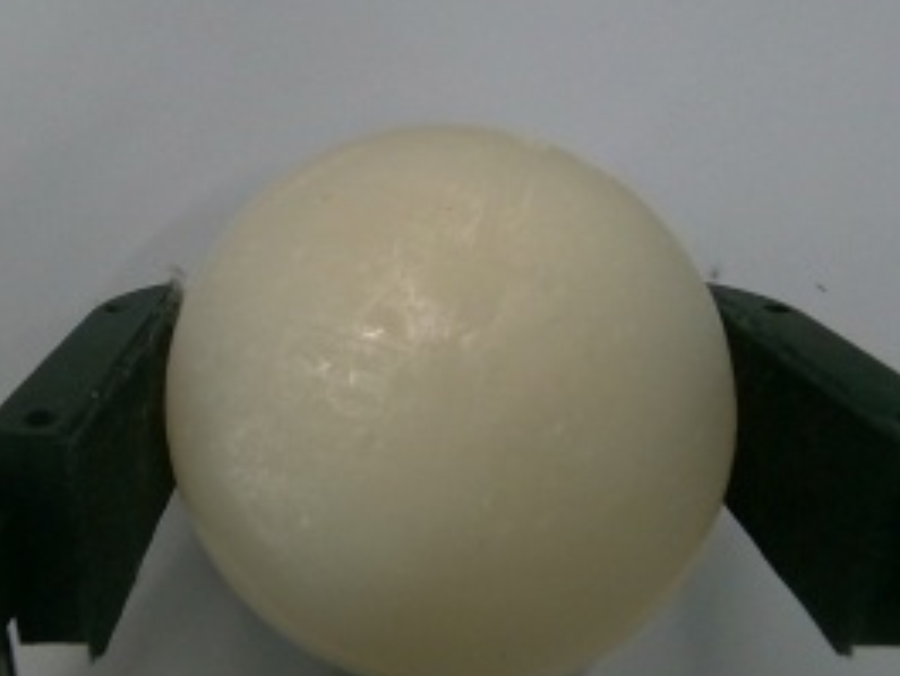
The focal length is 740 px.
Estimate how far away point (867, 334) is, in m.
0.12
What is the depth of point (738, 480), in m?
0.09
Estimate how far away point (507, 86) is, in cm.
13.3
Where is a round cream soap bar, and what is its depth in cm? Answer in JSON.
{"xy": [453, 402], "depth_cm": 6.9}
